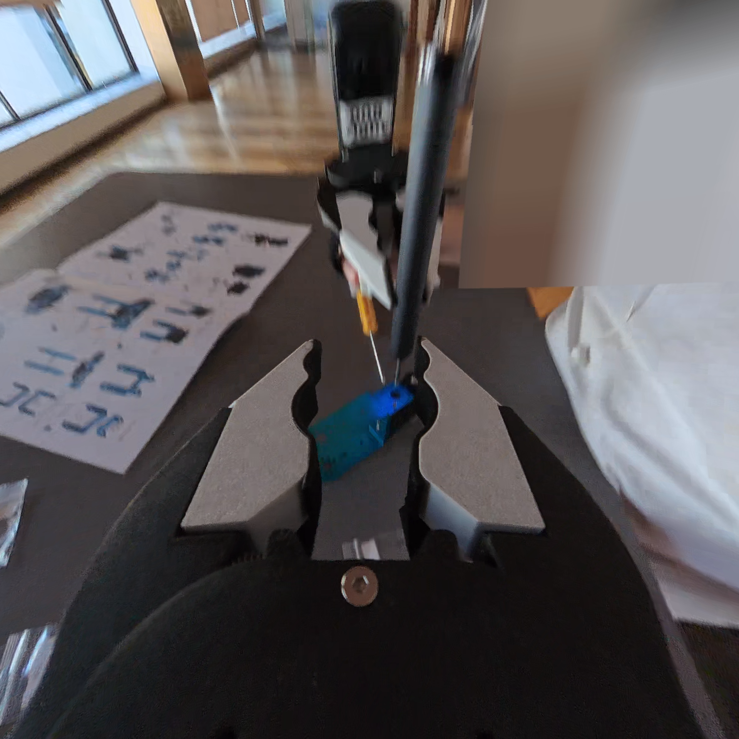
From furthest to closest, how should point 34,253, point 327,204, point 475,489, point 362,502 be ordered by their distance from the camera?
point 34,253 > point 362,502 > point 327,204 > point 475,489

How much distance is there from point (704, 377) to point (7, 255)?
794 mm

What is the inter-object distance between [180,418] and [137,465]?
0.160 feet

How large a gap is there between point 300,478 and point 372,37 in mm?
251

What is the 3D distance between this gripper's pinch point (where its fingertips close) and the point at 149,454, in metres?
0.236

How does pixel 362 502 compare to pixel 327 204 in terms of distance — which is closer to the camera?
pixel 327 204

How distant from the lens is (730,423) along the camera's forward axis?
0.620ft

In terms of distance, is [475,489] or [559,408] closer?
[475,489]

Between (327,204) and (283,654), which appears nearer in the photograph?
(283,654)

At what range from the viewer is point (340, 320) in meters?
0.371

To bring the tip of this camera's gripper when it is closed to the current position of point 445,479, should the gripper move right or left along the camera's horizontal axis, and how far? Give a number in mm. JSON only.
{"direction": "right", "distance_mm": 18}

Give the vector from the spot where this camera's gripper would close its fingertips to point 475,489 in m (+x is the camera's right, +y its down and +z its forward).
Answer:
(0.024, 0.041, -0.083)

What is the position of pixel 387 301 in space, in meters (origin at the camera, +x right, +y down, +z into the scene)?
(0.011, -0.040, 0.184)

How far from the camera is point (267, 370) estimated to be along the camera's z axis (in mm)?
323

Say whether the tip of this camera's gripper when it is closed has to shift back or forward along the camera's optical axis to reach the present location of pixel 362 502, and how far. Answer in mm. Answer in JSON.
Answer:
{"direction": "forward", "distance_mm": 91}

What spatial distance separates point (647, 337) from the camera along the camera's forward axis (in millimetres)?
243

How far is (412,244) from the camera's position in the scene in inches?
5.96

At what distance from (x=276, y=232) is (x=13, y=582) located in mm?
466

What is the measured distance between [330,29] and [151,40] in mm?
6679

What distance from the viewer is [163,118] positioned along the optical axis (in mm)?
4314

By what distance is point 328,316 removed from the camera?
375 millimetres

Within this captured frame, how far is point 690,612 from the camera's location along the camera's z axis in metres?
0.269

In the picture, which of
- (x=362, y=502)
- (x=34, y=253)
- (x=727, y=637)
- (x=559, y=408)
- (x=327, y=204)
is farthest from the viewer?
(x=727, y=637)

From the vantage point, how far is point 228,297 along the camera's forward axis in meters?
0.389

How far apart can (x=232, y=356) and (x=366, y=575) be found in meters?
0.321

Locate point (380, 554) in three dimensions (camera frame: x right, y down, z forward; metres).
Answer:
(0.008, 0.133, 0.223)

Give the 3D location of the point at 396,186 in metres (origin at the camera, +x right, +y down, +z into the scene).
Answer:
(0.021, -0.139, 0.235)
